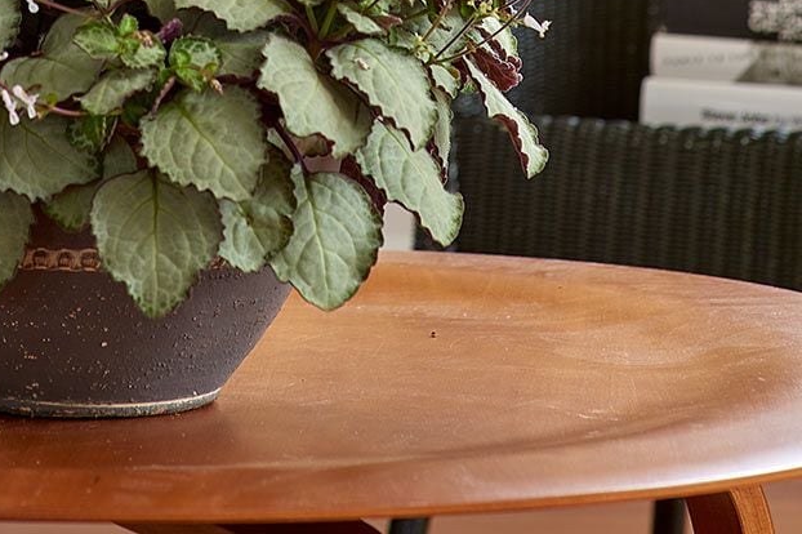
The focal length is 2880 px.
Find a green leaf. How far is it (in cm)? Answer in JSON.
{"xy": [155, 236], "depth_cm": 151.4}
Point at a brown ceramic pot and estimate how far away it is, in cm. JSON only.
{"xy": [76, 329], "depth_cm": 159.3}
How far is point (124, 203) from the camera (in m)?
1.52
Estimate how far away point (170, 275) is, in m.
1.51
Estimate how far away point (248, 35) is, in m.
1.56
